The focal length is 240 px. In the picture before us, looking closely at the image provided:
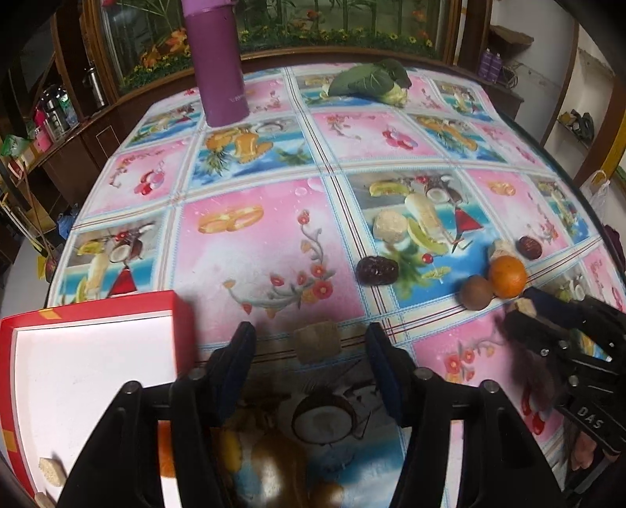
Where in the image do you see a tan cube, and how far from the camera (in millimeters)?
[316, 341], 111 millimeters

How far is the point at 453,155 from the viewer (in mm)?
232

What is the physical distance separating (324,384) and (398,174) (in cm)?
18.7

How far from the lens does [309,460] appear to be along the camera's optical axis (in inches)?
3.73

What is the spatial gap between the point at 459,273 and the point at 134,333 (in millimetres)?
227

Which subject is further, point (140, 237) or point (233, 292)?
point (140, 237)

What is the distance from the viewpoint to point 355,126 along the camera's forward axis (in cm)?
25.9

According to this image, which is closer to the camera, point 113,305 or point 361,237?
point 113,305

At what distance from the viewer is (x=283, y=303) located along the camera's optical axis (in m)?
0.14

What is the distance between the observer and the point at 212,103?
9.61 inches

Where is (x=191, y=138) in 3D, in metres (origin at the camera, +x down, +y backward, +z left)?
(-0.169, -0.263, 0.159)

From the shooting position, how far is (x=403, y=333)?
0.429 ft

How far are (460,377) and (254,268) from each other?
0.488 feet

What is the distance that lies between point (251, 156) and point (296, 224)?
0.353 ft

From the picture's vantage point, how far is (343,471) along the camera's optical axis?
0.09 meters

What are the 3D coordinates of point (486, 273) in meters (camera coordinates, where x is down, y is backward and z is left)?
(0.007, -0.149, -0.134)

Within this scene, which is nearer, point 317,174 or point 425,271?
point 425,271

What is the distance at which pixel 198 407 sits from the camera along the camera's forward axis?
6.1 cm
